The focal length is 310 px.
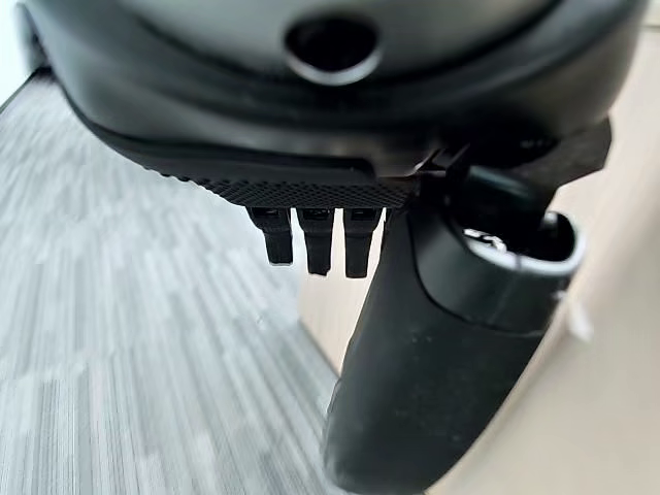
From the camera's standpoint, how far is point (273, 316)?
38.91 inches

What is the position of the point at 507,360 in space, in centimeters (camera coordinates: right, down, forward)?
(3.1, 1.9, 6.0)

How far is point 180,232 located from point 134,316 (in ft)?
1.60

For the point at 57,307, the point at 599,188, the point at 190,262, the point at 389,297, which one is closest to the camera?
the point at 389,297

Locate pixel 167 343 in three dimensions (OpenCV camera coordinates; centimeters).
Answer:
(-48.2, 23.0, 85.7)

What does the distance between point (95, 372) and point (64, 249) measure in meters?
0.63

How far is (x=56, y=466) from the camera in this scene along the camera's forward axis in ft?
1.94

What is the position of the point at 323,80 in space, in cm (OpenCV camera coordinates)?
(-0.3, -2.8, 4.9)

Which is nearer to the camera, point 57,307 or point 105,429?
point 105,429

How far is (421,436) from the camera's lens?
0.238ft

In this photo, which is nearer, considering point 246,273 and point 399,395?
point 399,395

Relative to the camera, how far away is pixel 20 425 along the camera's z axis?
63.7cm

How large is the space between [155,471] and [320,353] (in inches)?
17.28

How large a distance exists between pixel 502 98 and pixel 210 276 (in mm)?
1172

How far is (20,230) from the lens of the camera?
1.17m

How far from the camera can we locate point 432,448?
0.240ft

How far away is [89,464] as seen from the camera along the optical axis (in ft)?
1.98

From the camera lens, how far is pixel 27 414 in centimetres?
65.8

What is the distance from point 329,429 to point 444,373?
0.05 m

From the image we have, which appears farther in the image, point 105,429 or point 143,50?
point 105,429

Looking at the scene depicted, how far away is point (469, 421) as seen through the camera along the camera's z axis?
6.7 cm

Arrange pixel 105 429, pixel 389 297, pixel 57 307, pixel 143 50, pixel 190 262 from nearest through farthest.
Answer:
1. pixel 143 50
2. pixel 389 297
3. pixel 105 429
4. pixel 57 307
5. pixel 190 262

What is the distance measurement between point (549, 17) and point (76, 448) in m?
0.91
